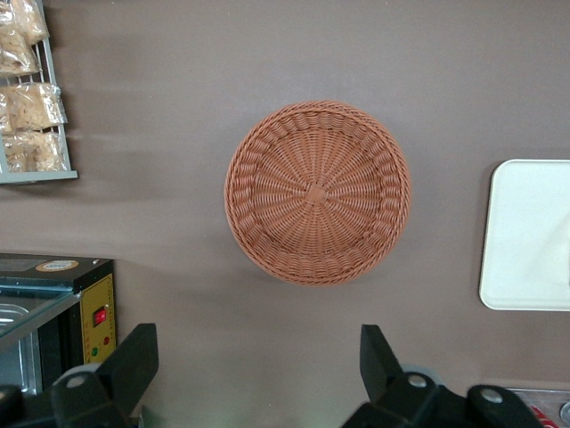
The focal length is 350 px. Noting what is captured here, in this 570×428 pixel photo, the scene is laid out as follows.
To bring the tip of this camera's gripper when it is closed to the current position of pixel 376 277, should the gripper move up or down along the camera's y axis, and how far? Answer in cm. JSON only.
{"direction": "down", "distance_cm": 5.4}

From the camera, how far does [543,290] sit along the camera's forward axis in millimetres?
611

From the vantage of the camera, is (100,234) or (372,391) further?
(100,234)

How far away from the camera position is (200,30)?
22.21 inches

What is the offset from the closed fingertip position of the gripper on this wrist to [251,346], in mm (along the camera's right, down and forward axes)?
(-56, 190, 490)

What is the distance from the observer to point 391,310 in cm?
63.1

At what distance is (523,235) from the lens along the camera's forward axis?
1.958ft

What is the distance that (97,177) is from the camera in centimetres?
61.2

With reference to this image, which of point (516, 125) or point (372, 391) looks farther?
point (516, 125)

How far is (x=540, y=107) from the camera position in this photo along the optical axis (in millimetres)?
563

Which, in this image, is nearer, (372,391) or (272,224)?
(372,391)

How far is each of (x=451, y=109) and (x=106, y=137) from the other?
1.937ft

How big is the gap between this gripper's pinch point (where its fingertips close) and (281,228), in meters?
0.44

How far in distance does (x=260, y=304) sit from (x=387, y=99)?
42.2 centimetres

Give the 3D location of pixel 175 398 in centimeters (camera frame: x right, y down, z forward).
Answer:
(-22.2, 35.4, 67.8)

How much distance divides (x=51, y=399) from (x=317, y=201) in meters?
0.51

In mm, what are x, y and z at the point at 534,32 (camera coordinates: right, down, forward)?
(391, -294, 544)

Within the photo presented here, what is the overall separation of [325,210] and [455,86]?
29.4 centimetres

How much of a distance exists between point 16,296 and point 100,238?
15.4cm

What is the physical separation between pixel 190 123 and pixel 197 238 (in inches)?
7.92

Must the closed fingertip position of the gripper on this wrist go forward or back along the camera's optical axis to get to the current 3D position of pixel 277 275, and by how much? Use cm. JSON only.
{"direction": "forward", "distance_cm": 40.5}

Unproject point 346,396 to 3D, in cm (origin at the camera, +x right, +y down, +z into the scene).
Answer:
(11.3, 34.3, 66.4)

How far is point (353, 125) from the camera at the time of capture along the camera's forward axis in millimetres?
539

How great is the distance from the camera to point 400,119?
1.884ft

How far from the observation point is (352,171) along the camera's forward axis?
578 mm
